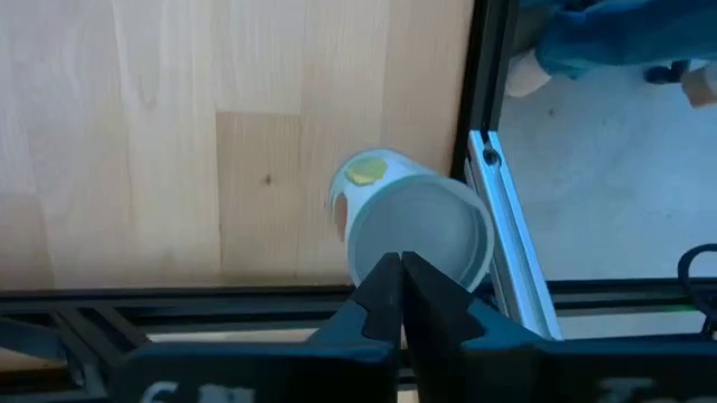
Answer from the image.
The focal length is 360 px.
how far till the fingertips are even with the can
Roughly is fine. About 5cm
